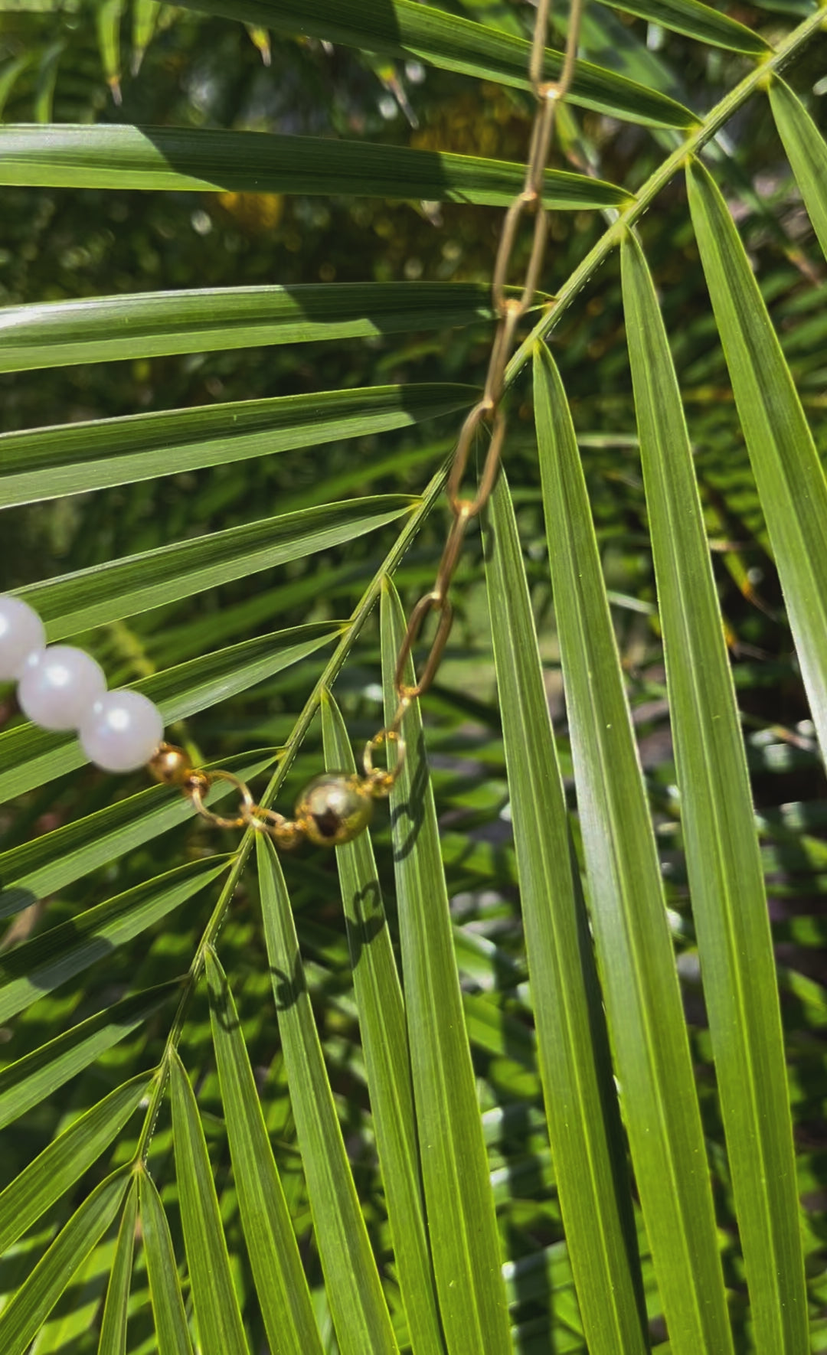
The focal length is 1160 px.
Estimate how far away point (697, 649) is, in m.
0.11
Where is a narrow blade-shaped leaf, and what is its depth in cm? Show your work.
Position in the image: (205, 565)
Endpoints: (37, 612), (413, 506)
Size in the image = sqrt((413 - 37)^2 + (612 - 506)^2) = 391 px
Physical size: about 4.2 cm
Depth = focal length * physical size / size in the image = 1160 * 4.2 / 391 = 12.5 cm
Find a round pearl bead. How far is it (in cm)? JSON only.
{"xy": [60, 686], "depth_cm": 11.9}
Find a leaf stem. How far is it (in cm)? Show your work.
Position in the image: (269, 798)
Endpoints: (133, 1167), (436, 473)
Size in the image = sqrt((436 - 133)^2 + (1167 - 473)^2) = 757 px
Physical size: about 8.6 cm
Depth = focal length * physical size / size in the image = 1160 * 8.6 / 757 = 13.2 cm
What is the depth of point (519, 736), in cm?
11.9
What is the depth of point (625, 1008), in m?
0.11
